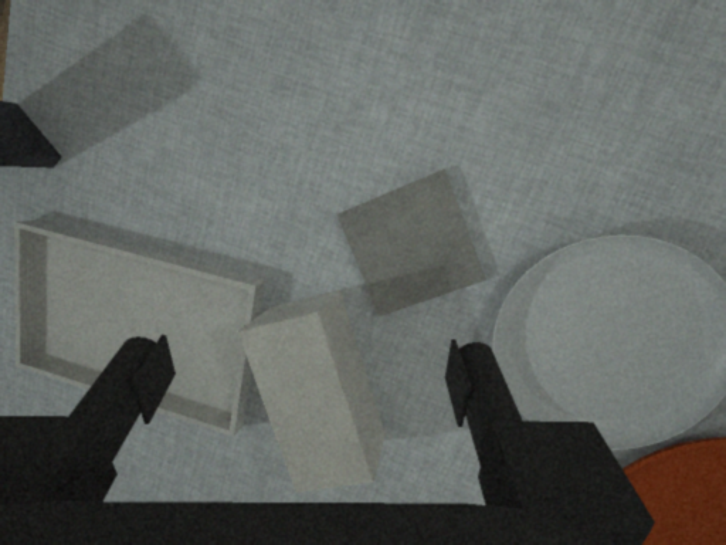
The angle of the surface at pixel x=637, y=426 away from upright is 52 degrees.
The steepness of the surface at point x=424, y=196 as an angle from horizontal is 0 degrees.
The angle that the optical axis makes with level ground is 73 degrees.
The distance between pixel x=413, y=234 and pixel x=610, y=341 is 175 mm.
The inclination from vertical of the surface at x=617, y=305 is 90 degrees.
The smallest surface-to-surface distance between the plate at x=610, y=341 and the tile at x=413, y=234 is 20 mm.
